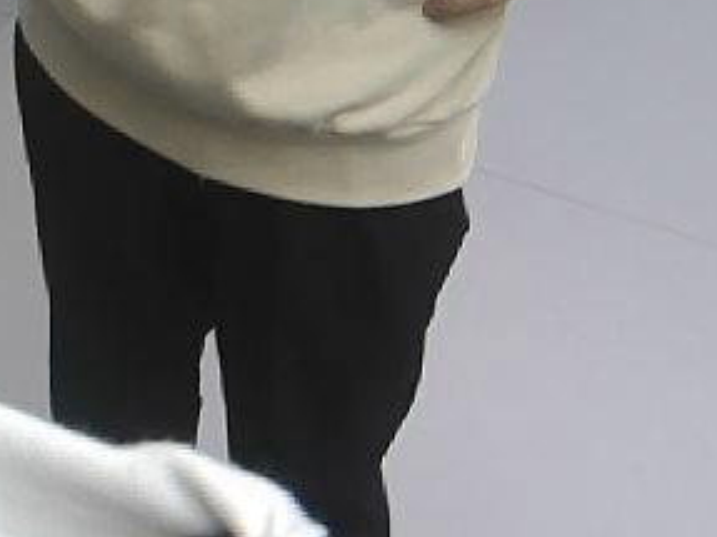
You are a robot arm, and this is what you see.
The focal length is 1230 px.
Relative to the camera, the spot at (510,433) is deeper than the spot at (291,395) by 81 cm.
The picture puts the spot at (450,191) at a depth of 80 cm.
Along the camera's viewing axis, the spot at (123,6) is 71 cm out.
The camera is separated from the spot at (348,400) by 88 cm.
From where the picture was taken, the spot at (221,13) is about 69 cm away.
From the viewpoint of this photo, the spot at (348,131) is 72 cm away.
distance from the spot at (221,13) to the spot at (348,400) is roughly 31 cm
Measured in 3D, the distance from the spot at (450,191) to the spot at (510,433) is 94 cm.
